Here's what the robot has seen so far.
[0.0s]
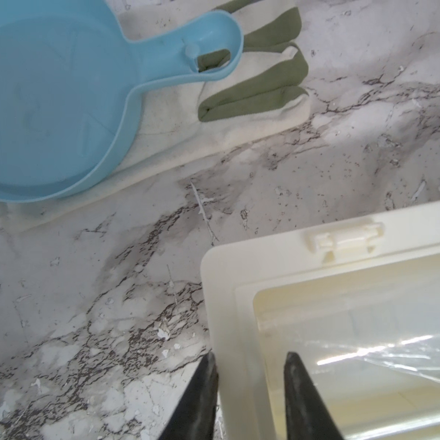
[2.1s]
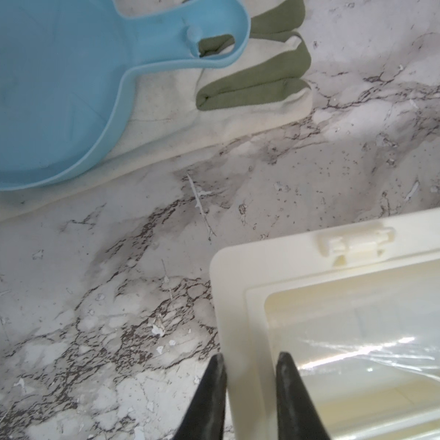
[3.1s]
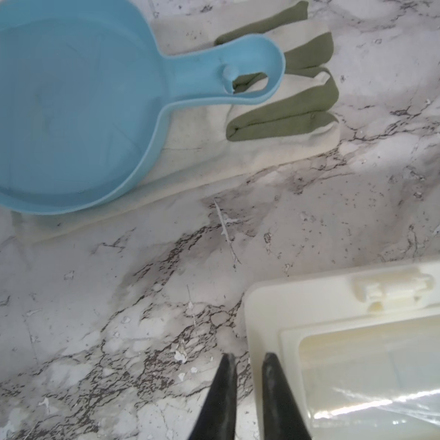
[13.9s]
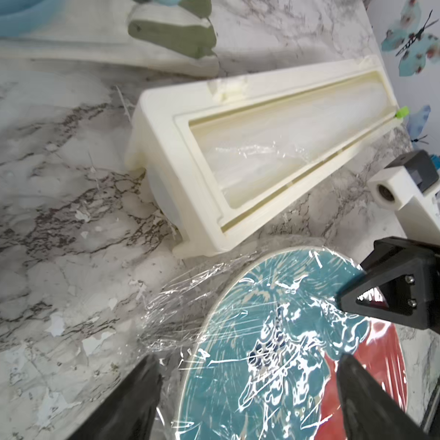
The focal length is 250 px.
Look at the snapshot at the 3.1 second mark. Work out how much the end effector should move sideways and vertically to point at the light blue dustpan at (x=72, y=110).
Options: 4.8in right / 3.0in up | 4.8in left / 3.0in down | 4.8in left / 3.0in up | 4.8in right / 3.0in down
4.8in left / 3.0in up
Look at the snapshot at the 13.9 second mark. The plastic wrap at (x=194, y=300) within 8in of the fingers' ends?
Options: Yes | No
Yes
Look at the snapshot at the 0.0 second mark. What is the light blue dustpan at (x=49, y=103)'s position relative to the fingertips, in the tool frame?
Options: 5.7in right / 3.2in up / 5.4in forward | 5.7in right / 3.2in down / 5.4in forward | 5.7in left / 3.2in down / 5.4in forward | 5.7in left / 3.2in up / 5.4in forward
5.7in left / 3.2in up / 5.4in forward
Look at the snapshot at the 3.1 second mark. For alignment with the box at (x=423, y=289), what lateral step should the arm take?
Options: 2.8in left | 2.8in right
2.8in right
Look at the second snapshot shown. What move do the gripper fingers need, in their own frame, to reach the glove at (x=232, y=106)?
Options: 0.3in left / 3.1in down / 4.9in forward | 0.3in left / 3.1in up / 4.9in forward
0.3in left / 3.1in up / 4.9in forward
